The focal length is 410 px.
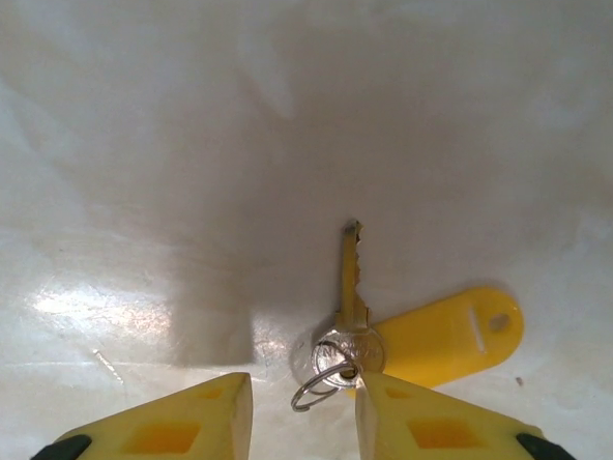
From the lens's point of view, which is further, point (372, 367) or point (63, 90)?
point (372, 367)

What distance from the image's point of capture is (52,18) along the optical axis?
0.244 ft

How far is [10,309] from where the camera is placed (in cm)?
9.1

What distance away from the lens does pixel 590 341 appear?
0.11m

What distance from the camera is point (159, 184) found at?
86 millimetres

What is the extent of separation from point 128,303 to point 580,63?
0.367 feet

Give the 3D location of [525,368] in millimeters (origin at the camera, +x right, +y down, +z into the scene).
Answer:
(60, 38, 110)

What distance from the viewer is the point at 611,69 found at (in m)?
0.09

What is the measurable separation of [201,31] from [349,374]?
86 millimetres

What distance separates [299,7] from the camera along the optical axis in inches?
3.06

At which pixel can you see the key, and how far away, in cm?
(350, 285), 9.6 cm

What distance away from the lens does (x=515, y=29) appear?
0.08 m

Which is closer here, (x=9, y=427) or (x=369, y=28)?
(x=369, y=28)

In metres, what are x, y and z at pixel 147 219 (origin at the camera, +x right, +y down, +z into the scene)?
(-0.034, -0.002, 0.088)

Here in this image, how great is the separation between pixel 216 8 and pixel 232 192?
35 mm

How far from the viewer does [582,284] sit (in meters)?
0.10

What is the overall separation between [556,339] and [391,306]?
48 millimetres
